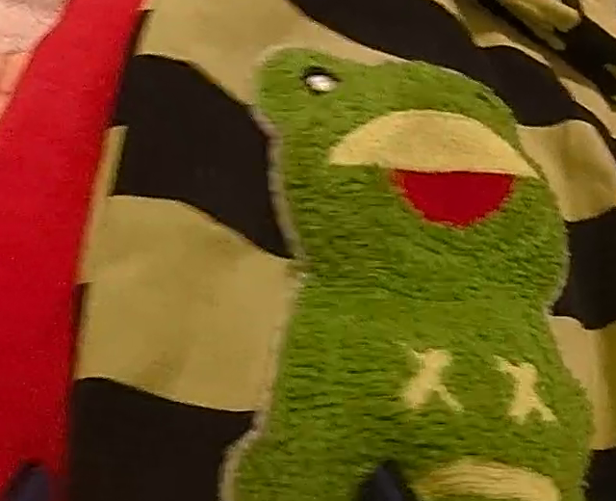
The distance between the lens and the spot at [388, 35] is 0.20 m.
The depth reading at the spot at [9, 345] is 0.11 m.
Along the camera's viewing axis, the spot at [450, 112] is 0.18 m out.
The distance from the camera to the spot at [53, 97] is 0.14 m.
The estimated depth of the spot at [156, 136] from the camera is 0.14 m.
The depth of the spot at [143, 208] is 0.13 m.
